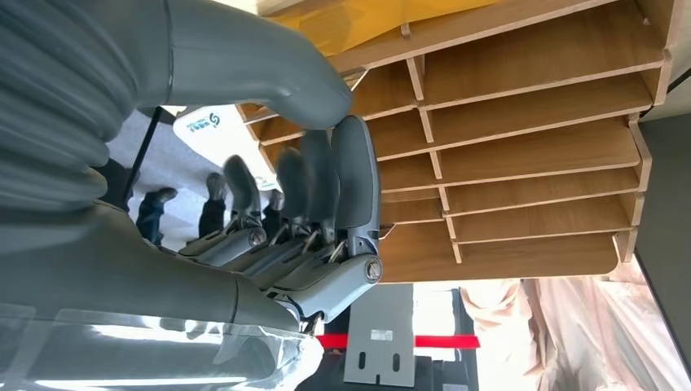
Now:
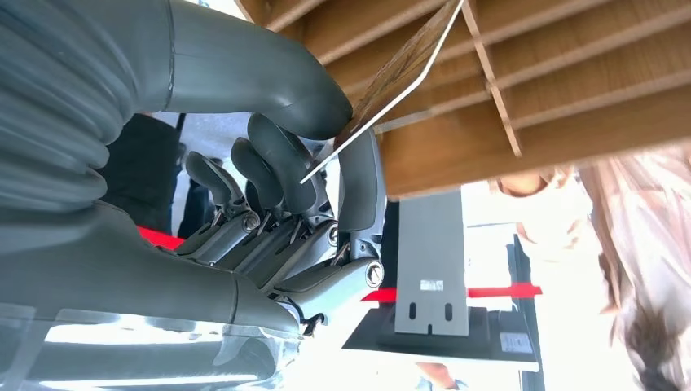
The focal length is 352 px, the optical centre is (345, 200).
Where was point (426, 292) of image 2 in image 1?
[376, 341]
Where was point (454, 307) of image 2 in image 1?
[401, 358]
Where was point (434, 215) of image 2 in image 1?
hidden
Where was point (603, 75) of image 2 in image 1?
[523, 221]
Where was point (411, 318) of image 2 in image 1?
[361, 368]
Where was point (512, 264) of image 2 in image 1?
[457, 310]
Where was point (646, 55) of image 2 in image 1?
[550, 213]
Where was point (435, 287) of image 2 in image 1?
[384, 336]
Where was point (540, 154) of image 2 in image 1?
[476, 265]
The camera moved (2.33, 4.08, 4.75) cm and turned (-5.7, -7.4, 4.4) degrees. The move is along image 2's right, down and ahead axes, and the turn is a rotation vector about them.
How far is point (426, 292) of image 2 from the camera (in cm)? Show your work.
Same point in image 1: (376, 341)
Lens distortion: small
Corrected for the turn = (376, 341) rotated by (5.7, 7.4, -4.4) degrees = (430, 300)
Parallax in y = 300 - 292 = 8 px, too small to triangulate
Depth ~ 105.3 cm
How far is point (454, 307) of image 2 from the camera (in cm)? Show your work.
Same point in image 1: (401, 358)
Lens distortion: small
Corrected for the turn = (401, 358) rotated by (5.7, 7.4, -4.4) degrees = (456, 315)
Parallax in y = 315 - 307 = 8 px, too small to triangulate
Depth ~ 100.7 cm
